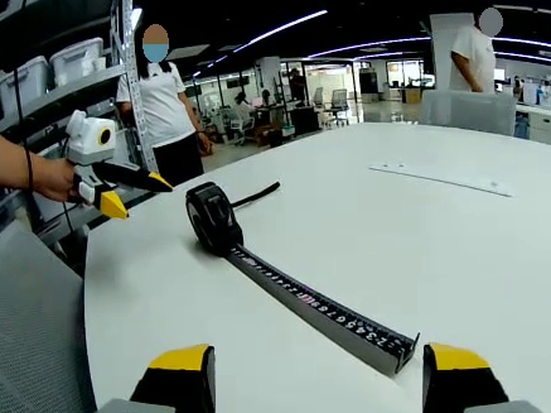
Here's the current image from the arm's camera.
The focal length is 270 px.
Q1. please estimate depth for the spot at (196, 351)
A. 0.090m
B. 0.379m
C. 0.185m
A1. A

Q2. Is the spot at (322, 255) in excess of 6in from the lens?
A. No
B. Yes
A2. B

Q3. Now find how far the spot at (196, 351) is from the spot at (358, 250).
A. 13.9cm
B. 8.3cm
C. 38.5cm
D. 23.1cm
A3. D

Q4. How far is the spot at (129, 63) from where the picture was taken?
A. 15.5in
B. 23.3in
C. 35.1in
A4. C

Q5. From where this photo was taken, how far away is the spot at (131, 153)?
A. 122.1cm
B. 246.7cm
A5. A

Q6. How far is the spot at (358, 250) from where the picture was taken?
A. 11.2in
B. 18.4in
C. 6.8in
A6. A

